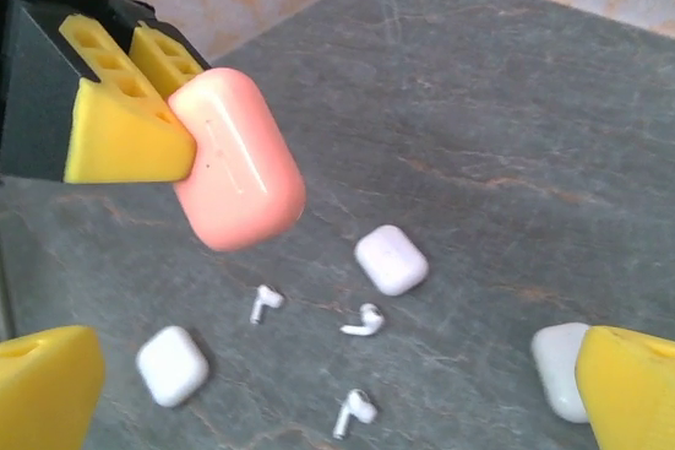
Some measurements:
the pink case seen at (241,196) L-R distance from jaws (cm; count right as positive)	-3
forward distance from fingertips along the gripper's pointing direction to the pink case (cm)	6
